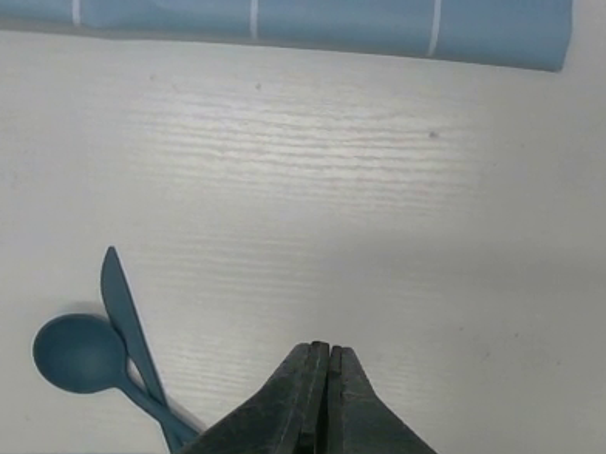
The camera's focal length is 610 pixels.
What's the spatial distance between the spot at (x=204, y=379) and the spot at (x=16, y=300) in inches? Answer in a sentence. As the crow flies, the spot at (x=204, y=379) to the spot at (x=16, y=300) is 4.2 inches.
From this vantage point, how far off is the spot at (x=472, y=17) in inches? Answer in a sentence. The spot at (x=472, y=17) appears at a camera distance of 11.2 inches.
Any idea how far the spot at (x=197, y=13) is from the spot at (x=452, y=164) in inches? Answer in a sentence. The direct distance between the spot at (x=197, y=13) and the spot at (x=452, y=164) works out to 5.4 inches.
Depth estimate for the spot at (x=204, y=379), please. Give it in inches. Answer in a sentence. Along the camera's viewing axis, the spot at (x=204, y=379) is 12.3 inches out.
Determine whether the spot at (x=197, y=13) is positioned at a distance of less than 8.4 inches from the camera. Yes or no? No.
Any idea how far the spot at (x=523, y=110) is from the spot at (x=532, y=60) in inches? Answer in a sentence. distance from the spot at (x=523, y=110) to the spot at (x=532, y=60) is roughly 0.9 inches
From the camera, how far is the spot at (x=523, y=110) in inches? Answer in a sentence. The camera is separated from the spot at (x=523, y=110) by 11.5 inches.
